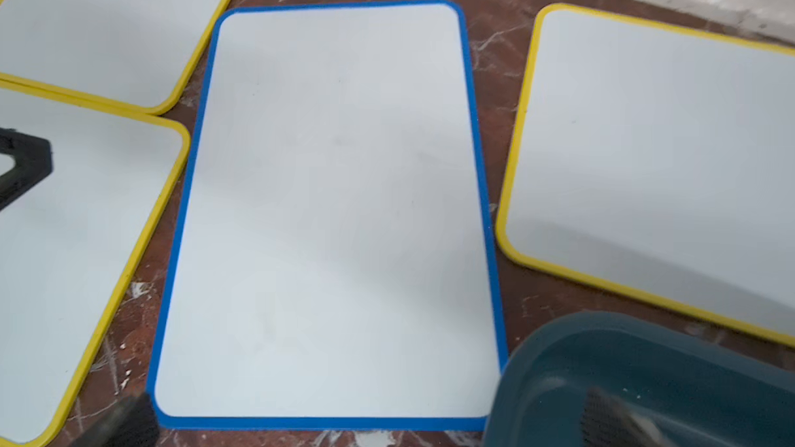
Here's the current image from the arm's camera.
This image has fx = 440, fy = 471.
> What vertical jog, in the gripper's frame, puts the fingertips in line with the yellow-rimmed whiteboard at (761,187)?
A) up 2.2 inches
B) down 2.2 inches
B
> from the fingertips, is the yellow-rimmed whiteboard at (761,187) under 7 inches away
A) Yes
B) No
B
